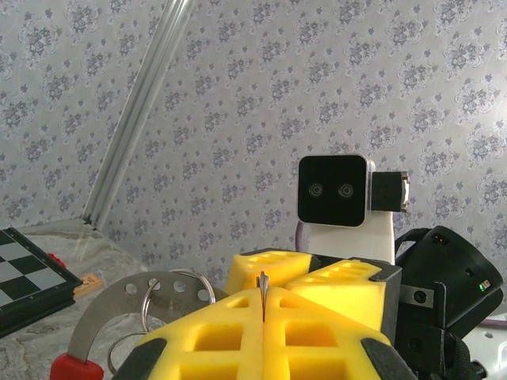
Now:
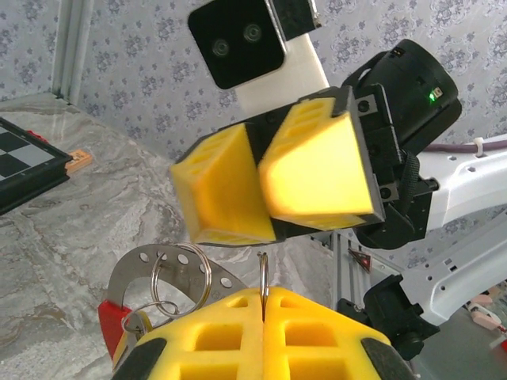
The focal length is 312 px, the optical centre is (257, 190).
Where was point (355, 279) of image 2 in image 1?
out of view
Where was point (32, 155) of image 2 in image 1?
[46, 278]
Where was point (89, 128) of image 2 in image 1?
[107, 253]
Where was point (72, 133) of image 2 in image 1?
[90, 257]
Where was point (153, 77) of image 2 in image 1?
[173, 209]
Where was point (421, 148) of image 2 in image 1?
moved
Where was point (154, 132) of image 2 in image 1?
[167, 259]
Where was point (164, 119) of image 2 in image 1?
[178, 247]
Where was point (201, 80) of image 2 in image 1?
[215, 214]
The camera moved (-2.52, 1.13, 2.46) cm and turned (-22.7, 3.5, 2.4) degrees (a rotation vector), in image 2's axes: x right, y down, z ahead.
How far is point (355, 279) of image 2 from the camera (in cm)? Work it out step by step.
In image 1: out of view, so can't triangulate
Estimated depth ~ 64.0 cm
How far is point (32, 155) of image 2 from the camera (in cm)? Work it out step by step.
In image 1: (46, 278)
Lens distortion: small
With the camera's turn undone = (46, 278) rotated by (22.7, -3.5, -2.4) degrees = (27, 162)
Parallax in y = 162 - 155 = 7 px, too small to triangulate
Estimated depth ~ 45.3 cm
